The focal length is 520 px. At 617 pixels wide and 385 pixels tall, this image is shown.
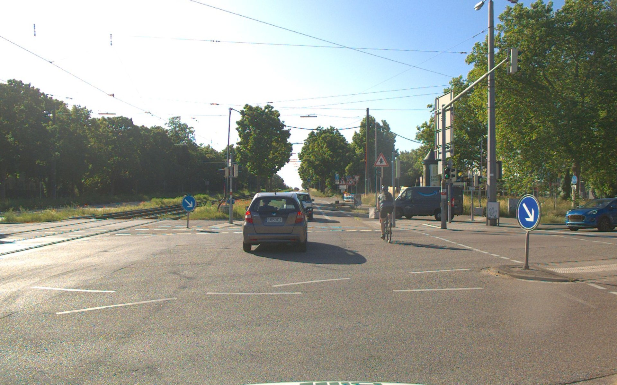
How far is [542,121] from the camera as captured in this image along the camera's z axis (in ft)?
138

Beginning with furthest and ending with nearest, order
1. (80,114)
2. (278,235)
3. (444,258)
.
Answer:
(80,114)
(278,235)
(444,258)

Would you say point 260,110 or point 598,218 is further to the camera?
point 260,110

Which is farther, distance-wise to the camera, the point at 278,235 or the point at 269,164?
the point at 269,164

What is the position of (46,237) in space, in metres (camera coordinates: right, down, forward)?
(-8.48, 1.46, 16.45)

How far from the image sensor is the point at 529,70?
127ft

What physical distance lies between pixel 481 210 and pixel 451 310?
36.5 meters

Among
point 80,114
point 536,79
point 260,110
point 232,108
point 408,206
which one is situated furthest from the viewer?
point 80,114

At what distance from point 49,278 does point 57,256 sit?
3372mm

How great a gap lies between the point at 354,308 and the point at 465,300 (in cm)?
162

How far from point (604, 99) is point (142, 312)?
41446 millimetres

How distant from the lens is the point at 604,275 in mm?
9332

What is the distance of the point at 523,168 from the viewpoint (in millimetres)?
43446

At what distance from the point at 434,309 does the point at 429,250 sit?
6.92 m

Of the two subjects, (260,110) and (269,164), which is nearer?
(260,110)

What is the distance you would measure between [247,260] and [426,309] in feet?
18.1

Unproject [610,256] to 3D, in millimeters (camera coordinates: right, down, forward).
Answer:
(6923, 1500, 12109)

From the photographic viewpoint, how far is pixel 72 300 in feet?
23.5

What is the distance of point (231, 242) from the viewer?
1497 centimetres

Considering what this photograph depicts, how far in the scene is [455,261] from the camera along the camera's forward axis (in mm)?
11229

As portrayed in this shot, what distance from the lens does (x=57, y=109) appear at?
217 feet

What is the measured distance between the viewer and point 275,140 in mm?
47149

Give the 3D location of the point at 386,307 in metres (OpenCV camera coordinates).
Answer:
(0.94, 1.45, 6.68)
